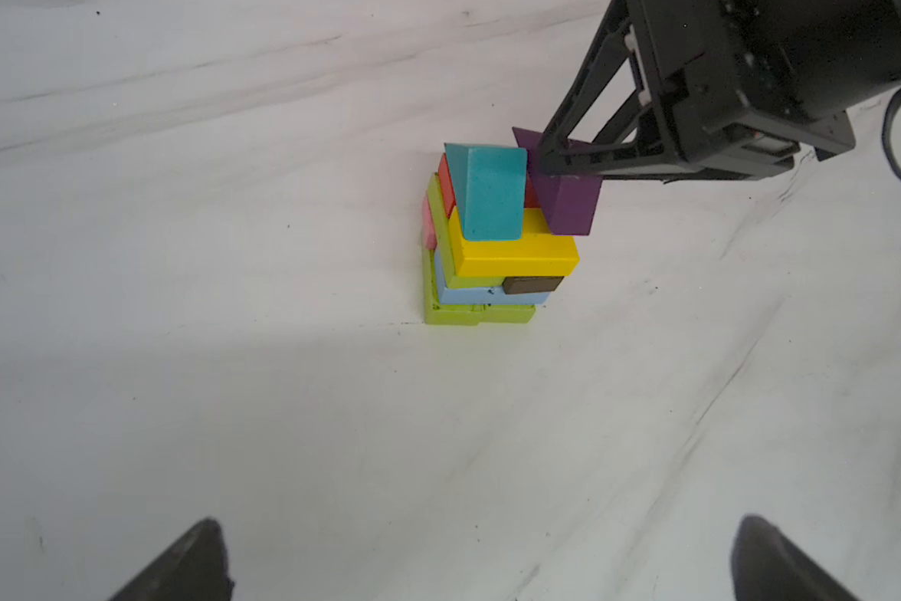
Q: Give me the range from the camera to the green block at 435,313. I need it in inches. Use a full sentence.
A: The range from the camera to the green block at 435,313 is 10.9 in.
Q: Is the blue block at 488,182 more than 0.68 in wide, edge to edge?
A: yes
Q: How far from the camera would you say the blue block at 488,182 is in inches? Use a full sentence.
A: From the viewpoint of this photo, the blue block at 488,182 is 9.4 in away.
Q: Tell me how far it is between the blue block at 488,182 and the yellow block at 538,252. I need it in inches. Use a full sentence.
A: distance from the blue block at 488,182 to the yellow block at 538,252 is roughly 1.6 in
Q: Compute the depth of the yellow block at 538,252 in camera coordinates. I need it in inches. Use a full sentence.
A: From the viewpoint of this photo, the yellow block at 538,252 is 9.9 in away.
